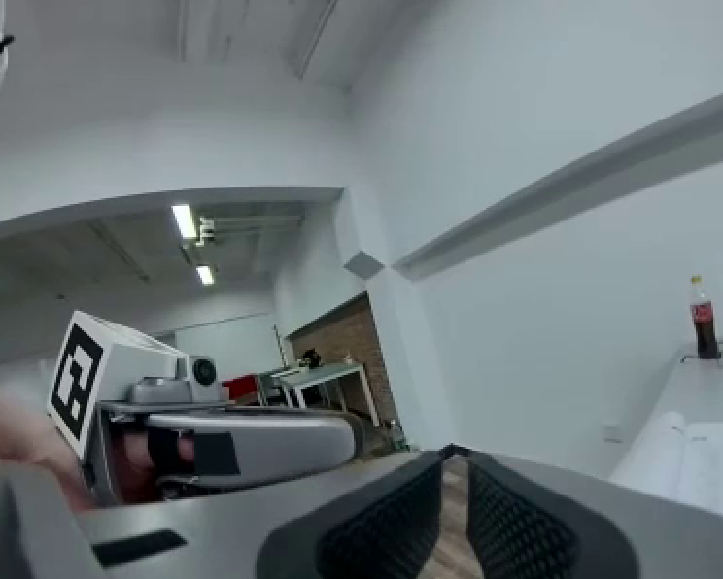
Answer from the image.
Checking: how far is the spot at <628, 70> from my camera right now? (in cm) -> 58.1 cm
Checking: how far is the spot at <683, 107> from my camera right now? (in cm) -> 45.3 cm
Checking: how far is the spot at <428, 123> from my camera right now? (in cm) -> 153.2 cm
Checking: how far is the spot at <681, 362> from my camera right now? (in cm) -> 49.7 cm
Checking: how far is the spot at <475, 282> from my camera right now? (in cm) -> 156.2 cm
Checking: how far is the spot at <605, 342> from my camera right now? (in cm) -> 89.6 cm
